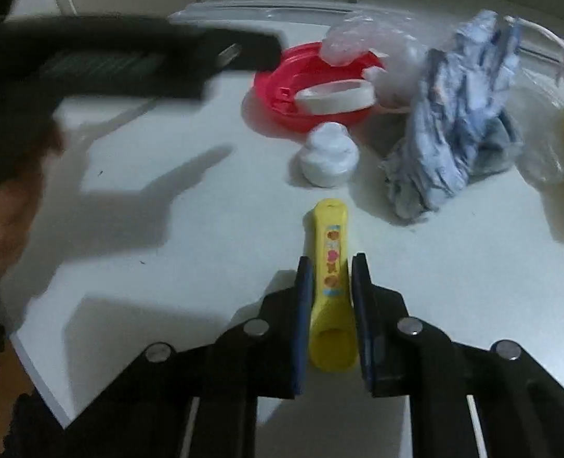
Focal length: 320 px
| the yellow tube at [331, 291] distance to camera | 12.6 centimetres |
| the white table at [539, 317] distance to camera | 10.4 centimetres |
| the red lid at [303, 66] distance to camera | 20.2 centimetres |
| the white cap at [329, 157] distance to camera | 15.5 centimetres |
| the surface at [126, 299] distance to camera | 14.9 centimetres |
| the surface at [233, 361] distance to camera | 7.2 centimetres |
